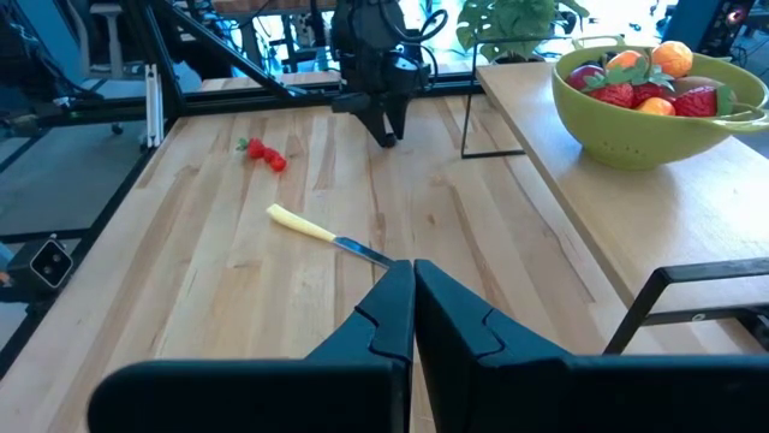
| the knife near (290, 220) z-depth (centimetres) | 51.1 |
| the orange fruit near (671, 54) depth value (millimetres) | 291 |
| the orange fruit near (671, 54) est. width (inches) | 1.1 |
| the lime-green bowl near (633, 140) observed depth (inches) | 11.5 |
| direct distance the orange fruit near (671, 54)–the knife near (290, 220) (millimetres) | 423 |
